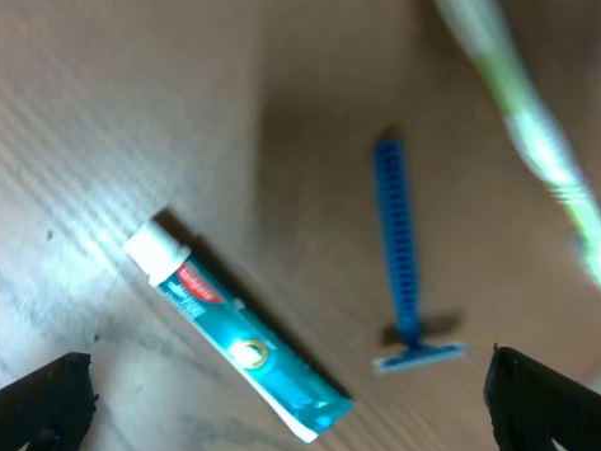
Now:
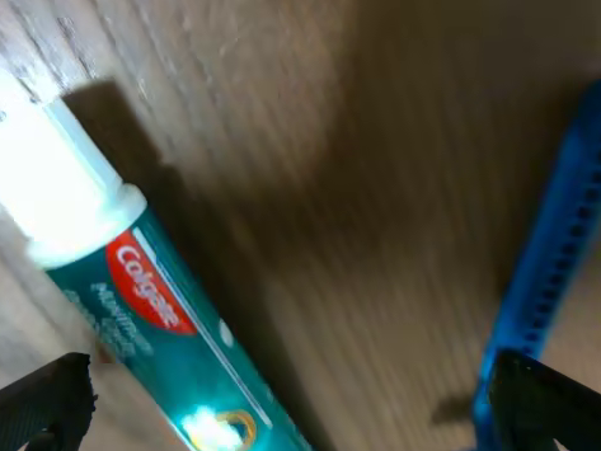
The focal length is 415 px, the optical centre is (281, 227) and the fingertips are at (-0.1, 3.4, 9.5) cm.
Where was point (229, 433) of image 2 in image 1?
[252, 351]
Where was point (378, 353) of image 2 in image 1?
[331, 307]
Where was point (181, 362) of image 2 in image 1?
[219, 317]
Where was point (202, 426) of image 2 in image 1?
[238, 349]
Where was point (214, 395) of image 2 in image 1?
[239, 332]
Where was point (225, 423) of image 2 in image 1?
[248, 345]
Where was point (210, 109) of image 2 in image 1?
[208, 209]
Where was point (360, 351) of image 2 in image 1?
[319, 307]
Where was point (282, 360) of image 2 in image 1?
[279, 318]
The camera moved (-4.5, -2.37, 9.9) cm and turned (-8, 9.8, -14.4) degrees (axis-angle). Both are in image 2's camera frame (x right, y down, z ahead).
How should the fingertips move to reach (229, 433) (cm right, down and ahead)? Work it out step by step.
In image 1: (252, 351)
Lens distortion: small
Without the rotation = (252, 351) rotated by (8, -9.8, 14.4) degrees = (159, 274)
Disparity in y = 274 − 433 = -159 px
Pixels from centre = 274 − 227 = 47 px
Depth = (focal length × move down − pixels from centre × move ahead) / disparity = (415 × (-2.37) − 47 × 9.9) / (-159) = (-983.55 − 465.3) / (-159) = -1448.85 / (-159) = 9.1 cm
Right of the camera = (x − centre x) × depth / focal length = (229 − 281) × 9.1 / 415 = -1.1 cm
Down from the camera = (y − centre y) × depth / focal length = (433 − 227) × 9.1 / 415 = 4.5 cm
Offset = (right, down, depth) − fingertips = (-1.1, 4.5, 9.1) − (-0.1, 3.4, 9.5) = (-1.0, 1.1, -0.4) cm
Is that point where the fingertips would close? yes
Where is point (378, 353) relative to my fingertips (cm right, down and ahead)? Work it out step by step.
In image 1: (331, 307)
Lens distortion: small
Without the rotation = (331, 307) rotated by (8, -9.8, 14.4) degrees = (246, 249)
Disparity in x = 246 − 378 = -132 px
Pixels from centre = 246 − 281 = -35 px
Depth = (focal length × move right − pixels from centre × move ahead) / disparity = (415 × (-4.5) − (-35) × 9.9) / (-132) = (-1867.5 − (-346.5)) / (-132) = -1521 / (-132) = 11.5 cm
Right of the camera = (x − centre x) × depth / focal length = (378 − 281) × 11.5 / 415 = 2.7 cm
Down from the camera = (y − centre y) × depth / focal length = (353 − 227) × 11.5 / 415 = 3.5 cm
Offset = (right, down, depth) − fingertips = (2.7, 3.5, 11.5) − (-0.1, 3.4, 9.5) = (2.8, 0.1, 2.0) cm
Is that point where the fingertips would close? no
